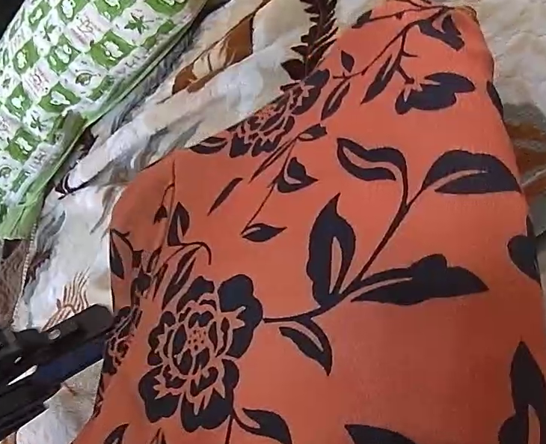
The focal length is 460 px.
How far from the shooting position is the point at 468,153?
0.14 m

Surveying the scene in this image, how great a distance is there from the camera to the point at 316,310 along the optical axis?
145mm

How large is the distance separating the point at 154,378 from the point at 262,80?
0.798 feet

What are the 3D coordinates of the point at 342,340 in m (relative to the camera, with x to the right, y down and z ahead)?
(0.021, 0.035, 0.134)

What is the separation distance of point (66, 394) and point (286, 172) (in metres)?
0.26

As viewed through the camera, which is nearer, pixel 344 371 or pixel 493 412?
pixel 493 412

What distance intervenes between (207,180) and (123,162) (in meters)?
0.28

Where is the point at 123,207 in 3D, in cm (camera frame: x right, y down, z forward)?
(-9.2, -1.1, 27.9)

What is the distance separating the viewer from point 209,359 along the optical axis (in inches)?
6.72

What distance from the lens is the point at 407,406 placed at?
0.11 metres

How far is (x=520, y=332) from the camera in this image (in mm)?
106

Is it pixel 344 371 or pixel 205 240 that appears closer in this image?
pixel 344 371

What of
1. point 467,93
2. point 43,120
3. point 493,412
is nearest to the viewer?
point 493,412

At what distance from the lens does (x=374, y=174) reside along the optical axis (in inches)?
6.14

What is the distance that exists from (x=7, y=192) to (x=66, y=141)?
11.9 cm

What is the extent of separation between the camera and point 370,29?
0.656 ft

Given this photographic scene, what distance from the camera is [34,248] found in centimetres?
63.5

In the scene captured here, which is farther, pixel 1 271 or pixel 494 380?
pixel 1 271

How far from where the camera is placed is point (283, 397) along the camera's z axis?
13.9cm

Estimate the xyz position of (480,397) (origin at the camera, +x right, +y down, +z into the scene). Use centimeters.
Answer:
(5.4, 4.1, 10.2)

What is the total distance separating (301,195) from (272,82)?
18.8 cm

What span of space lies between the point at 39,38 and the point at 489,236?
54.7cm

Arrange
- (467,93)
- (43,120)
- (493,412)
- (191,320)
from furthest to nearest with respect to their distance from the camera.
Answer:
1. (43,120)
2. (191,320)
3. (467,93)
4. (493,412)
